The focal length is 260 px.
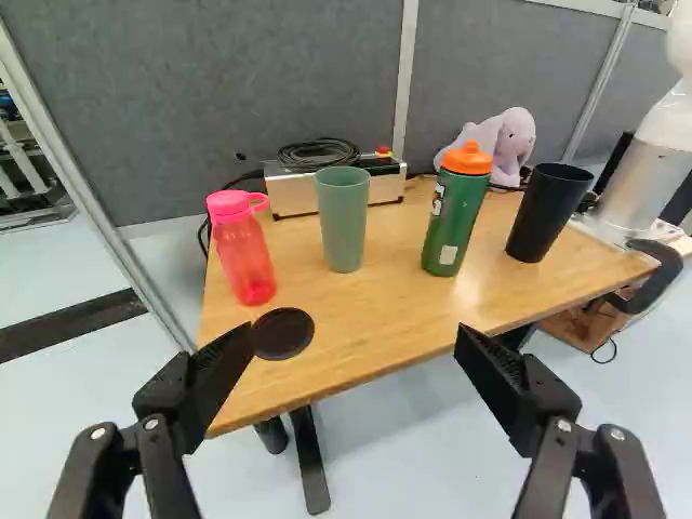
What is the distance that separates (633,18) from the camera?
84.6 cm

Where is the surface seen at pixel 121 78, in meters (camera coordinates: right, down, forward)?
(-0.508, -0.417, 0.536)

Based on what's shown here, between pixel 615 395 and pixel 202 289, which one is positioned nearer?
pixel 202 289

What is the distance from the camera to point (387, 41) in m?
0.668

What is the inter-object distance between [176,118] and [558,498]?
33.53 inches

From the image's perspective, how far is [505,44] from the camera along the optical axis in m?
0.773

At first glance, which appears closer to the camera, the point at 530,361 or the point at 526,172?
the point at 530,361

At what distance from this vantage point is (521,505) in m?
0.078

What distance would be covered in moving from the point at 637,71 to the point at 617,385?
1.318 metres

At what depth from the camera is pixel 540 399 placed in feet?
0.356

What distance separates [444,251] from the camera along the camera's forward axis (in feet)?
1.465

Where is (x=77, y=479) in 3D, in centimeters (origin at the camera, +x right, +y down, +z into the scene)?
(-9.3, 7.0, 8.0)

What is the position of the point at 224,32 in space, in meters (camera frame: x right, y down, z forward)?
(-0.290, -0.525, 0.553)

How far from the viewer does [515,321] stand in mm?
408

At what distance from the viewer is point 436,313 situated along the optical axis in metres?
0.418

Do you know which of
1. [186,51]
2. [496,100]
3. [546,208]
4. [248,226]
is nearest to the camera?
[248,226]

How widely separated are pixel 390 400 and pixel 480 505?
0.397 meters

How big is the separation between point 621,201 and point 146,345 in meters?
1.762

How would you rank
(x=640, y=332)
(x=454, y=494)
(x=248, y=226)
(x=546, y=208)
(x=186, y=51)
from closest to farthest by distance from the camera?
(x=248, y=226) < (x=546, y=208) < (x=186, y=51) < (x=454, y=494) < (x=640, y=332)

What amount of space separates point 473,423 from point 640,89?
5.244ft

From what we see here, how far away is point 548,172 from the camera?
466 millimetres

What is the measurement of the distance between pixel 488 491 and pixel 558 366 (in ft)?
2.144

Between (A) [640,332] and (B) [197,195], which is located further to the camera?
(A) [640,332]
